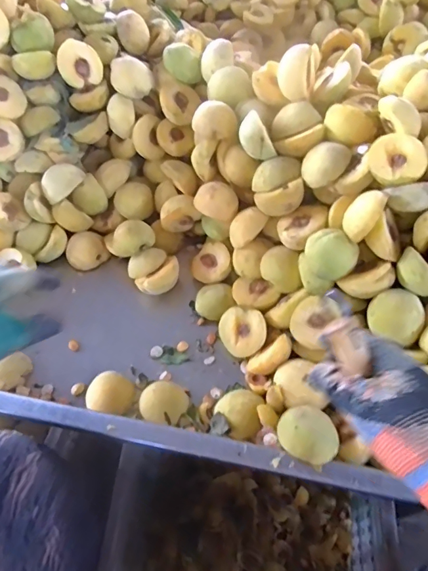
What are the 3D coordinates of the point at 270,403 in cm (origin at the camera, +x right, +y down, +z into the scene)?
(6.2, 13.0, 48.6)

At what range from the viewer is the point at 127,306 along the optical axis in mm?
612

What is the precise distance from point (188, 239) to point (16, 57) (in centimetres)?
34.2

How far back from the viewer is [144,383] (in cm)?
53.2

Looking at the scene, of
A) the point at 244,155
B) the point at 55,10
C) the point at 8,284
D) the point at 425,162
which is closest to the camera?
the point at 8,284

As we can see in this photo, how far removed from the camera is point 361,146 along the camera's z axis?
526 mm

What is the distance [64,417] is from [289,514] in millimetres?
417

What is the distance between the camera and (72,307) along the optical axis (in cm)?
60.5

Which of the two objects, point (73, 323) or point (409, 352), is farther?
point (73, 323)

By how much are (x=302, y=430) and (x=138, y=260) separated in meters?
0.311

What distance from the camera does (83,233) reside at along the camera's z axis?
0.643 m

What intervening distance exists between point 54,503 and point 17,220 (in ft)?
1.260

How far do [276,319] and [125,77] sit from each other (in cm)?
39.8

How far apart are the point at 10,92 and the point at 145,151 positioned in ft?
0.659

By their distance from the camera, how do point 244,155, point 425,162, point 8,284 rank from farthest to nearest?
point 244,155
point 425,162
point 8,284

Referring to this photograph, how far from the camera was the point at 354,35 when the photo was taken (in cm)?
79.1

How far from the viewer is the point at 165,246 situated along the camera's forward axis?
0.652 m

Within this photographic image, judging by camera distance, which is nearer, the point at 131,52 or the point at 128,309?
the point at 128,309

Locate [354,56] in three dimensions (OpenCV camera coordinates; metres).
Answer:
(0.194, -0.315, 0.607)

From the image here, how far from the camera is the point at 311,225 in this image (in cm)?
54.1

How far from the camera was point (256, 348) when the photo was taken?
533mm

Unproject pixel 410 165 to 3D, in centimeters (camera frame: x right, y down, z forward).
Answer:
(21.2, -12.9, 47.6)
